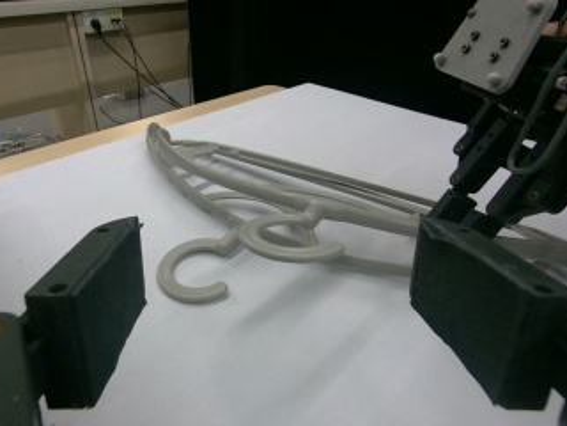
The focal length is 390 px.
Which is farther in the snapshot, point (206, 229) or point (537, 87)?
point (206, 229)

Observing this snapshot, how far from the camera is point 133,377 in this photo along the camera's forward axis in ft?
0.691

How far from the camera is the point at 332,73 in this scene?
118.7cm

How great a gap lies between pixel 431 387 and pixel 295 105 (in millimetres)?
471

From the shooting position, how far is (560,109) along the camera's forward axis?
21.2cm

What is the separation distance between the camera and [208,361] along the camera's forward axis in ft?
0.735

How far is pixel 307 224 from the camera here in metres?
0.287

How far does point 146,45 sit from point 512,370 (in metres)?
1.782

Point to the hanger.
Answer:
(287, 208)

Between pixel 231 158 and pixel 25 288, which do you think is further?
pixel 231 158

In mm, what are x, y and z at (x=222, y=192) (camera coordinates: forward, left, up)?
(369, 60, 20)

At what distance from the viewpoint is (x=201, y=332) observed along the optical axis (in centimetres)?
24.0

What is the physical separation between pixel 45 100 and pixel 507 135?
1.619 metres

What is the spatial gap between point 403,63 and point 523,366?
3.471 ft

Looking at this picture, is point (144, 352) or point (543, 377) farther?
point (144, 352)

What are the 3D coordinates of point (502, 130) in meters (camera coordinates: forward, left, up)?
(0.248, -0.133, 0.050)

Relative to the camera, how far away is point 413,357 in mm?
239

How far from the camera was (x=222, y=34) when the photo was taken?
1.390 metres
